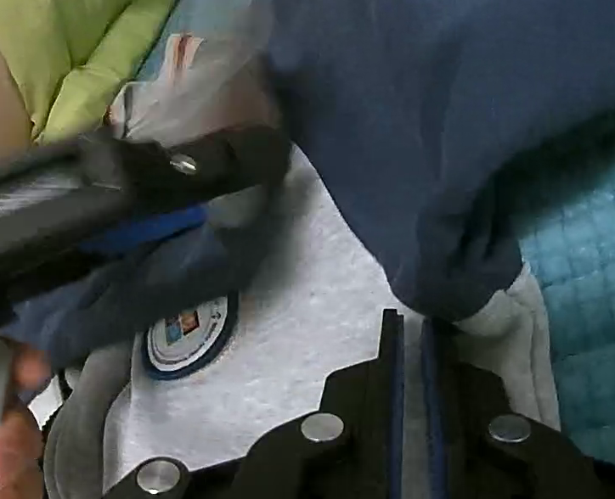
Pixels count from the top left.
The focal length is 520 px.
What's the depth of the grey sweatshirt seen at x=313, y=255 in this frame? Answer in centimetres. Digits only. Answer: 17.9
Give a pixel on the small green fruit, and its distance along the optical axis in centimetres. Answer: no small green fruit visible
